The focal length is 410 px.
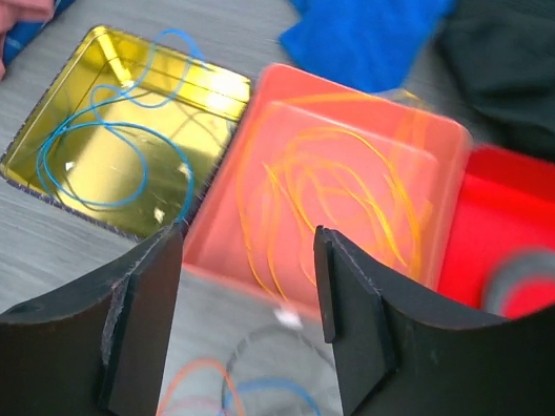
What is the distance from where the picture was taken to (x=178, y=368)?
0.341m

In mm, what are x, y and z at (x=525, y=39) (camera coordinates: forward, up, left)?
(368, 150, -220)

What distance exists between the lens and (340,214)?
0.386 meters

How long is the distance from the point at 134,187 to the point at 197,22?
201 millimetres

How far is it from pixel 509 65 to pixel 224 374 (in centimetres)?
35.8

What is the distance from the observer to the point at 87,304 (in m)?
0.077

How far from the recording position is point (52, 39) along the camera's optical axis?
0.426m

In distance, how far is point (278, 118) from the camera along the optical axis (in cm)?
40.9

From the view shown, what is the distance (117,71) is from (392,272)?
0.397m

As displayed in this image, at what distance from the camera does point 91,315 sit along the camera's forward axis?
0.070 metres

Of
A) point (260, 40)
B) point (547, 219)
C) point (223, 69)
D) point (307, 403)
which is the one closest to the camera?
point (307, 403)

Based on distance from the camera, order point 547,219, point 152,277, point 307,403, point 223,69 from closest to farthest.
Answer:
point 152,277 < point 307,403 < point 223,69 < point 547,219

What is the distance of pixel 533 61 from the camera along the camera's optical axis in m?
0.361

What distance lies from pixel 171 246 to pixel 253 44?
0.360 m

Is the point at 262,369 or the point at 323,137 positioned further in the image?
the point at 323,137

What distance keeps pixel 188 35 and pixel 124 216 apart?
21.2 centimetres

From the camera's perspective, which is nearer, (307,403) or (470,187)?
(307,403)

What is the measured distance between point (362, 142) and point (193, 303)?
220mm

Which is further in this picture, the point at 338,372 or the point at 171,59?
the point at 171,59

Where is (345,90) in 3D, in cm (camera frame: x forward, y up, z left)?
(36.1, 10.3, -5.9)

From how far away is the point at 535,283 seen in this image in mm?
375

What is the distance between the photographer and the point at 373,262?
0.364 ft

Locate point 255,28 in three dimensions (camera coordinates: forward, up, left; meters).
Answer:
(0.443, 0.197, 0.024)
